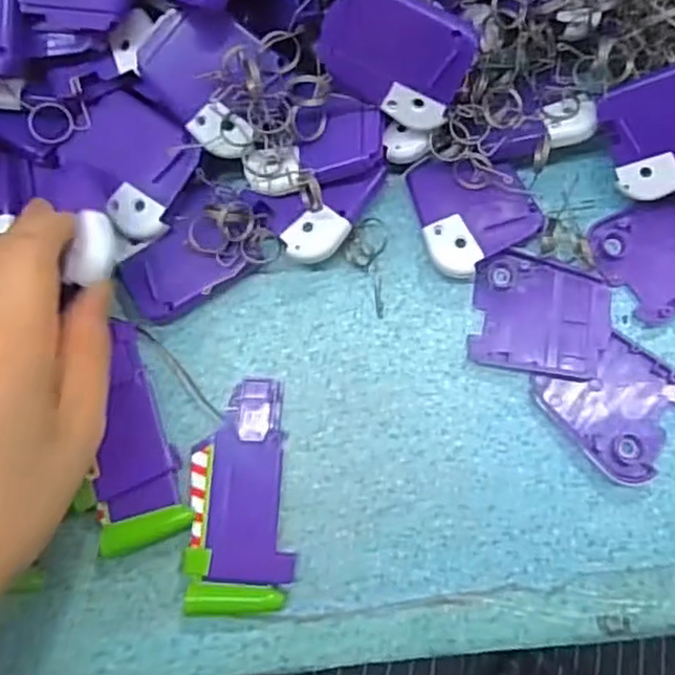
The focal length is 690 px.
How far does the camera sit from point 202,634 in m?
0.313

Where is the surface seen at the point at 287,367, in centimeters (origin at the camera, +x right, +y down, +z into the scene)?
(-2.1, 1.1, 32.2)

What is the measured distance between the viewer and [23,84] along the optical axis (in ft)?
1.017

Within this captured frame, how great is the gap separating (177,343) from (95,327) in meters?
0.055

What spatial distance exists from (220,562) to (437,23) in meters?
0.233

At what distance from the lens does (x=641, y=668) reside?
1.417 ft

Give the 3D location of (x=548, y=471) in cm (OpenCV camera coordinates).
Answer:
(9.2, 5.5, 30.6)

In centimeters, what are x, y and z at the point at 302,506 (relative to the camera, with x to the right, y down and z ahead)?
(-1.3, 6.8, 31.4)

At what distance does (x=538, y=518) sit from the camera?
0.305 metres

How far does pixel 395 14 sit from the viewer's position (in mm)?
254

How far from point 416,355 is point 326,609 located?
0.108 meters

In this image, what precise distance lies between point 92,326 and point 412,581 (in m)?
0.164

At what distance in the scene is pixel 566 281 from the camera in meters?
0.308

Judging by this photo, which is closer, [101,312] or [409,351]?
[101,312]

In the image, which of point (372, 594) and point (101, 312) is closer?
point (101, 312)

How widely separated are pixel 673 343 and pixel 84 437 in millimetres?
242

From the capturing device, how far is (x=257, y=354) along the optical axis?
32.4cm

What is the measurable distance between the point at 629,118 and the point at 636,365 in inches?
4.26

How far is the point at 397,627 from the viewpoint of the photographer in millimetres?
307

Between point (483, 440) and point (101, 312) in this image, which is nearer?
point (101, 312)

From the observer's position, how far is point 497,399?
31.1 cm
